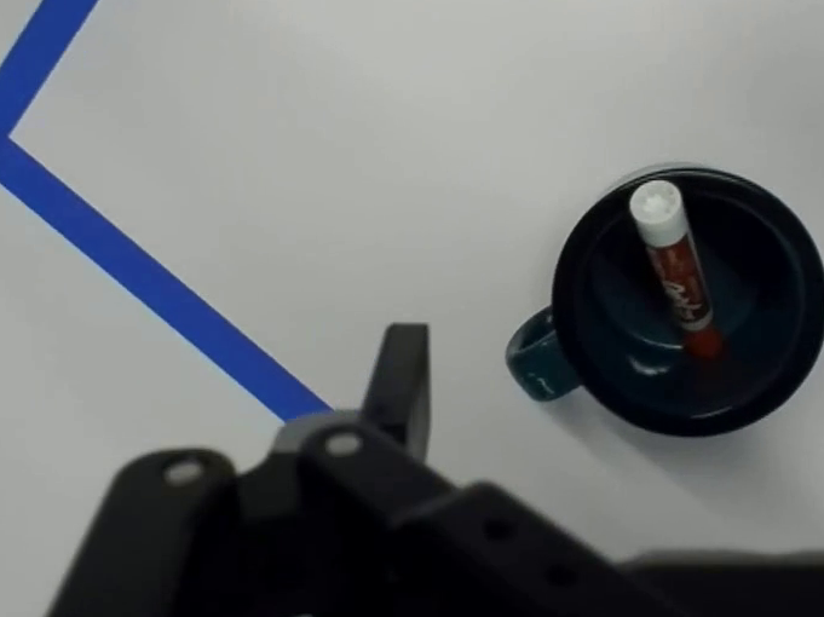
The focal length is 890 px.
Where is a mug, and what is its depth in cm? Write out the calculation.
Location: (600, 342)
Edge pixels: (557, 265), (823, 338)
Apparent size = sqrt((823 - 557)**2 + (338 - 265)**2) = 276 px
Actual size ~ 10.2 cm
Depth = focal length * actual size / apparent size = 890 * 10.2 / 276 = 32.9 cm
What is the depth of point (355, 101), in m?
0.432
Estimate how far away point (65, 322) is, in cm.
48.1
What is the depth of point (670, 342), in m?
0.404
